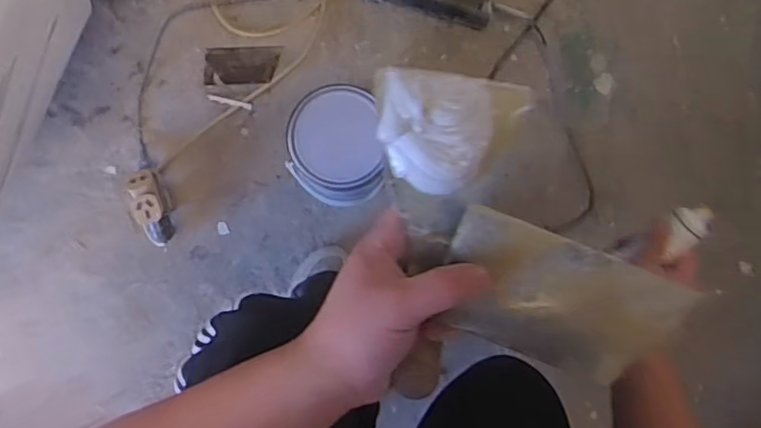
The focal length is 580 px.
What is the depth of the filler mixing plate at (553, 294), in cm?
33.6
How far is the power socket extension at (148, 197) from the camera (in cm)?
93.7
